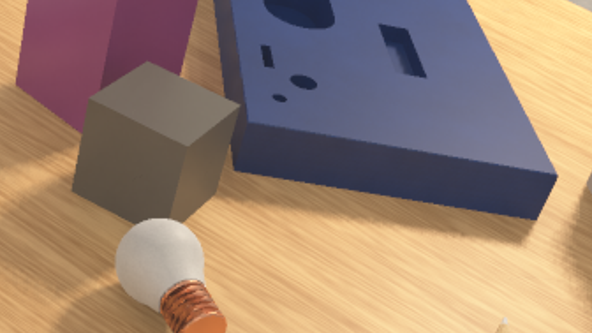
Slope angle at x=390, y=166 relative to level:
90 deg
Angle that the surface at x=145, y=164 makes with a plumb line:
0 deg
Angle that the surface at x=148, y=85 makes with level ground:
0 deg
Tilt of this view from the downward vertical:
59 deg
